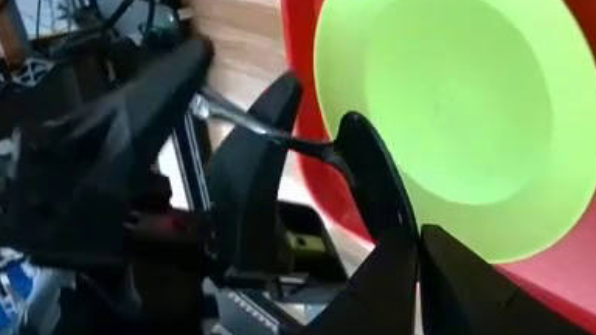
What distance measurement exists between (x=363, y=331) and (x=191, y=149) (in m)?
0.697

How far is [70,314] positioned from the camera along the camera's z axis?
194mm

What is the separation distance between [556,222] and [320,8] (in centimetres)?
26.2

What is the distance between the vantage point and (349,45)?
41.3cm

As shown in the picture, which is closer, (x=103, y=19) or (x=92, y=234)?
(x=92, y=234)

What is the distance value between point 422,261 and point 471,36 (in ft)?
0.905

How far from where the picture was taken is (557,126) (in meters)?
0.298

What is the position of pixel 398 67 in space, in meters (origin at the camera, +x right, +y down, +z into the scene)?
(0.079, -0.079, 0.390)

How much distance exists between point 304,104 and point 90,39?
10.24 inches

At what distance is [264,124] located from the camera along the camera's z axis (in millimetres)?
184

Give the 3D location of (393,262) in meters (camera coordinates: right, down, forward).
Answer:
(0.016, 0.016, 0.082)

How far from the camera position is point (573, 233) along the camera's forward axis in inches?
13.06

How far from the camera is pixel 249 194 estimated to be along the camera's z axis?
0.198 m

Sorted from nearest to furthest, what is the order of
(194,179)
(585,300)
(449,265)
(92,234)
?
(449,265) < (92,234) < (585,300) < (194,179)

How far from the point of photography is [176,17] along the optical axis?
606 millimetres

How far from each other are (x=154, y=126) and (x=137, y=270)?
0.210 ft

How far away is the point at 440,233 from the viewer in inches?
3.80

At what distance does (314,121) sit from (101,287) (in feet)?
1.056

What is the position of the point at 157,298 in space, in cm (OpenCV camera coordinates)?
(-5.2, 5.0, 20.1)

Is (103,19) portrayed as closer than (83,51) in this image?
No

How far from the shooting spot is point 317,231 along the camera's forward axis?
25.8 cm

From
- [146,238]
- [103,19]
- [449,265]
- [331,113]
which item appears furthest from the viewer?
[103,19]

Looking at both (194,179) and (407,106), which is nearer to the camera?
(407,106)
